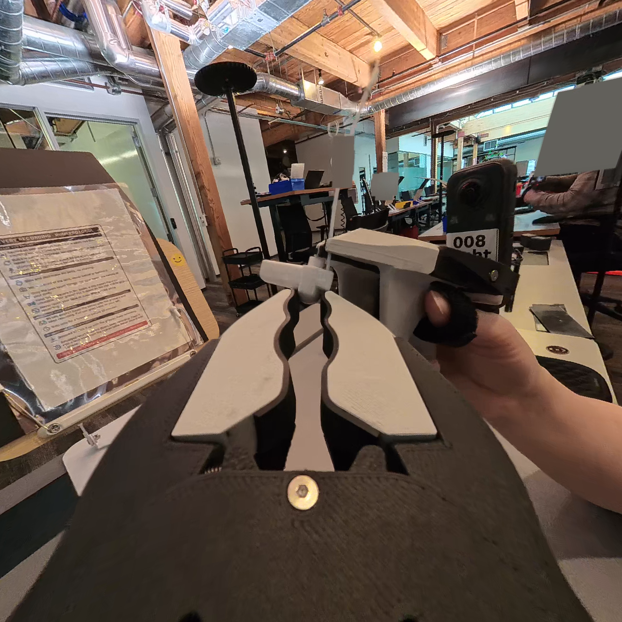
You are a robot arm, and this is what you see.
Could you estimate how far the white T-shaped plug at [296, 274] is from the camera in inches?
Roughly 5.1 in.
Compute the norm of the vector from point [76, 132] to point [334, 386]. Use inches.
~223.1 in
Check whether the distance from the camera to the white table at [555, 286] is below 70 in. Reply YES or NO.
YES.
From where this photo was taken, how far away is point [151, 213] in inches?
Approximately 153.4 in.
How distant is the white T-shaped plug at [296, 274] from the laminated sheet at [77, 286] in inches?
Straight line: 16.6 in.
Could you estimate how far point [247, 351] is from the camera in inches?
3.5 in.
